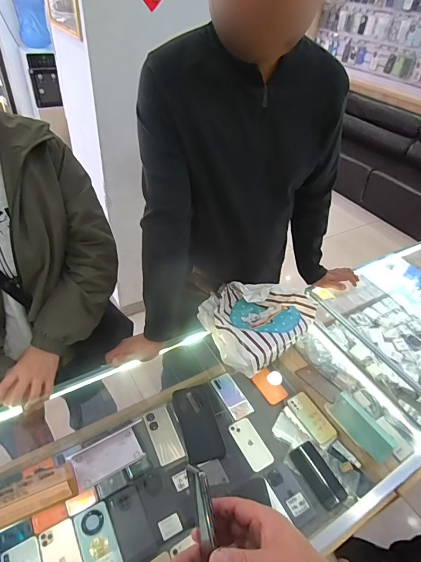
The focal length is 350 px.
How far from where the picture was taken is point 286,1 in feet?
1.878

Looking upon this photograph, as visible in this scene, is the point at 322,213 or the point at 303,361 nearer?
the point at 322,213

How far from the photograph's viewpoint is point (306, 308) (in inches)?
38.98

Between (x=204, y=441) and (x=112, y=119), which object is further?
(x=112, y=119)

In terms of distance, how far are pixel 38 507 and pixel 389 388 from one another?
1135 mm

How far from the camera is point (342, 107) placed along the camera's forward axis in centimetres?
81.1

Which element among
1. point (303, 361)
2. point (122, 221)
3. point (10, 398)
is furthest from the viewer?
point (122, 221)

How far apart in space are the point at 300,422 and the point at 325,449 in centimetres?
10.2

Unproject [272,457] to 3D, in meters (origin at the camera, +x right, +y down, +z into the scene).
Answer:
(0.183, 0.517, 1.020)

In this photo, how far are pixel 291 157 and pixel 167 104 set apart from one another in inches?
12.24

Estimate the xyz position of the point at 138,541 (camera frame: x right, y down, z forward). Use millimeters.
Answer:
(-177, 638, 855)

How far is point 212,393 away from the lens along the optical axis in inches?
44.95

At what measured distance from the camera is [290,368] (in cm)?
122.9

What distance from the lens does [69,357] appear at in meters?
0.923

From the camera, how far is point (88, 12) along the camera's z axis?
49.68 inches

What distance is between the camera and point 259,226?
2.976ft

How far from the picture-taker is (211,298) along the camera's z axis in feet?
3.252

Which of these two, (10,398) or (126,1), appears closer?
(10,398)

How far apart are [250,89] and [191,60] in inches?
5.12

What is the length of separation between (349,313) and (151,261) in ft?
3.383

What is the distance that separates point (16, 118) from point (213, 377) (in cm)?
93.1

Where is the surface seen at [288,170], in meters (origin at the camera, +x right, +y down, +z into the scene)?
(0.189, -0.266, 0.841)

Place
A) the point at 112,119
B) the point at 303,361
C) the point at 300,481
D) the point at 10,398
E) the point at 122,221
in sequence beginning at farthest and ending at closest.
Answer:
the point at 122,221 → the point at 112,119 → the point at 303,361 → the point at 300,481 → the point at 10,398
